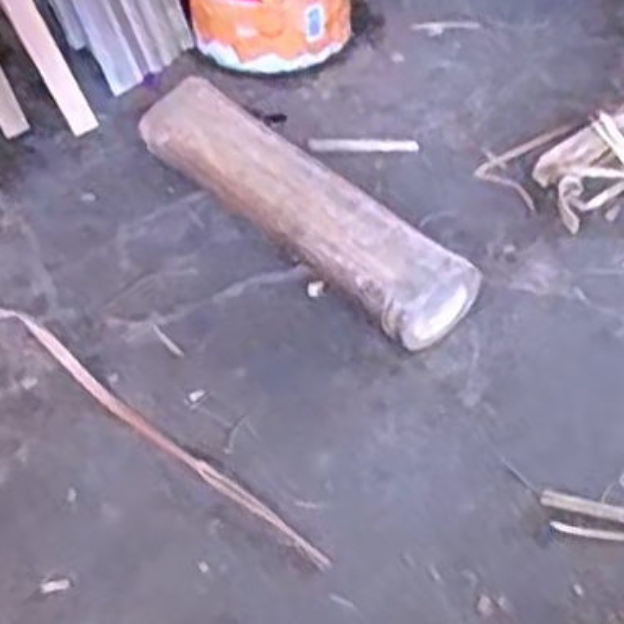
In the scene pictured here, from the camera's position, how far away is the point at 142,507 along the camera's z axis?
2.307 feet

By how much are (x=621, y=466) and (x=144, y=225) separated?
411 millimetres

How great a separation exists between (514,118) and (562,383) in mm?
353

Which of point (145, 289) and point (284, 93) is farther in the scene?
point (284, 93)

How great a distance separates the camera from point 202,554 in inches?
26.70

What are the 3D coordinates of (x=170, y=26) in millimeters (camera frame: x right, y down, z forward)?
(-130, -261, 1060)

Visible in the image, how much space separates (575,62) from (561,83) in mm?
38

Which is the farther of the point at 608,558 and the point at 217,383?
the point at 217,383

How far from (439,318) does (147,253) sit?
23.9 cm

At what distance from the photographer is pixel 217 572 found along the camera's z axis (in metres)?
0.670

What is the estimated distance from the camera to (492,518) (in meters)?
0.686

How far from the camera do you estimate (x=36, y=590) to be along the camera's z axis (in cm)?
65.8

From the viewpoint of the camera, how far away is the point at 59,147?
980 mm

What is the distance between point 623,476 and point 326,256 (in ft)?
0.811

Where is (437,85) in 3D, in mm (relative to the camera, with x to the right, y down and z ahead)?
(112, -201, 1021)

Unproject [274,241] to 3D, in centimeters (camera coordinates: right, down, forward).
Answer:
(-2.7, -5.1, 84.3)

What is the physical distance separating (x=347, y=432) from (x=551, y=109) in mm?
446

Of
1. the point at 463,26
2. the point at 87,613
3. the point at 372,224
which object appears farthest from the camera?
the point at 463,26

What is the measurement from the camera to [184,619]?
646 millimetres

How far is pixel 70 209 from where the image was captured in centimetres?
91.4

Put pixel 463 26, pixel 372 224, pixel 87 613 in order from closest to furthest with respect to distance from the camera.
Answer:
1. pixel 87 613
2. pixel 372 224
3. pixel 463 26

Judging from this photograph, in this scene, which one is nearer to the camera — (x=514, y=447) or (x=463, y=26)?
(x=514, y=447)

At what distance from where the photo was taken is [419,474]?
0.721 meters
